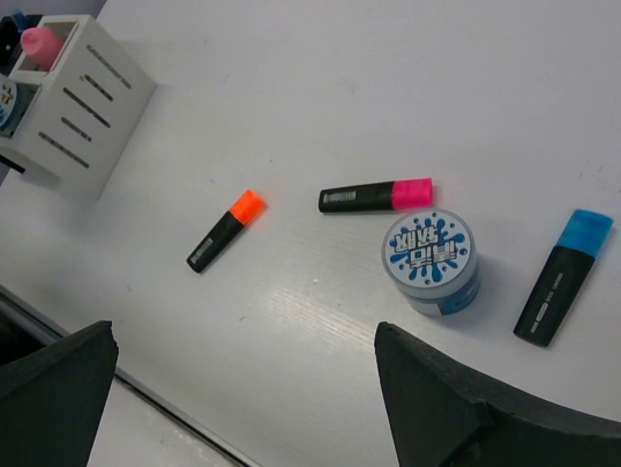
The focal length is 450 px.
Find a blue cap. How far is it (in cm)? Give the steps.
Position in the image: (586, 231)
Opposite edges: (576, 250), (595, 213)
Apparent span = sqrt((595 - 576)^2 + (250 - 213)^2) = 42 px
True span: about 3.1 cm
Depth = focal length * true span / apparent span = 450 * 3.1 / 42 = 33.2 cm
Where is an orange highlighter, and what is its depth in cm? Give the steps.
Position in the image: (249, 205)
Opposite edges: (190, 265), (258, 196)
Apparent span = sqrt((258 - 190)^2 + (265 - 196)^2) = 97 px
True span: about 10.4 cm
Depth = focal length * true span / apparent span = 450 * 10.4 / 97 = 48.2 cm
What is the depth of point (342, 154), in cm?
46.2
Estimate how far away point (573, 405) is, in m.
0.307
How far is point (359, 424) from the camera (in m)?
0.368
